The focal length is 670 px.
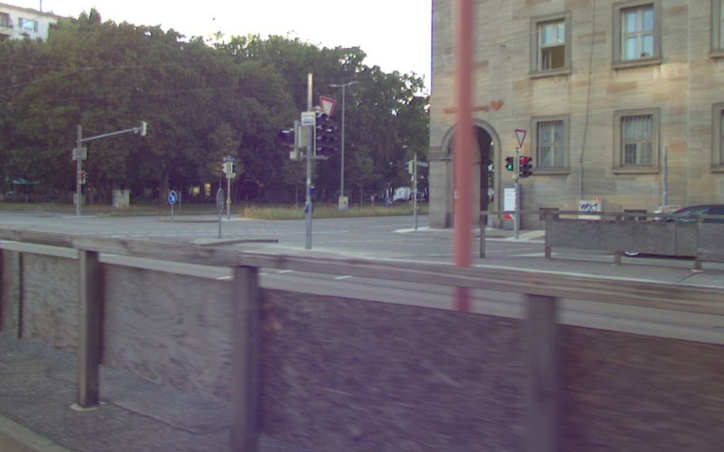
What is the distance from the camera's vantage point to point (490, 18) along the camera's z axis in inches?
105

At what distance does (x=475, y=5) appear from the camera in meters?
2.65

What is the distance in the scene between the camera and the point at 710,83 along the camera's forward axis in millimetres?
25667

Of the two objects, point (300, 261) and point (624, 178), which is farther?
point (624, 178)

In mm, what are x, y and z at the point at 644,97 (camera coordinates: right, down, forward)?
(10781, -4841, 26943)

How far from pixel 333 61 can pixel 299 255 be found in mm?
62285

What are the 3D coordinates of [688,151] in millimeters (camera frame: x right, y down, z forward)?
(11981, -2739, 26173)

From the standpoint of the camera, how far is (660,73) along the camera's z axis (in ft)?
87.2

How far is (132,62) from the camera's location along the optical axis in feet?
167

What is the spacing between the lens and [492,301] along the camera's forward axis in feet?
32.9

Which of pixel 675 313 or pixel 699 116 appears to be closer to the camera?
pixel 675 313

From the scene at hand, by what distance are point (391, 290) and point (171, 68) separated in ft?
158

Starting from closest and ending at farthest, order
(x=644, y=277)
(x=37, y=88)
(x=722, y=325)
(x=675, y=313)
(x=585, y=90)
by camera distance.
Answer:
(x=722, y=325) < (x=675, y=313) < (x=644, y=277) < (x=585, y=90) < (x=37, y=88)

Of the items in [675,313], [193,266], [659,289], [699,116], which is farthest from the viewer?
[699,116]

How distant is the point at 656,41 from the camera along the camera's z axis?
3217 cm

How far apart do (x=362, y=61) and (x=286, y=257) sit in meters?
63.5

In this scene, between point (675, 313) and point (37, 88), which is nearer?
point (675, 313)

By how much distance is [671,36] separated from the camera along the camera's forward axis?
2632cm

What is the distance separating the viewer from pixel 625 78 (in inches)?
1076

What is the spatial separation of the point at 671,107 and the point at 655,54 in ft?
6.90

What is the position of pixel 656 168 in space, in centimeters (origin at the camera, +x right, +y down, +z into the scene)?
(1105, -216, 2678)

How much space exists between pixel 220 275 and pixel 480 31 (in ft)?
32.8

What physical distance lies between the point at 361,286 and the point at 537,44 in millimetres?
21549
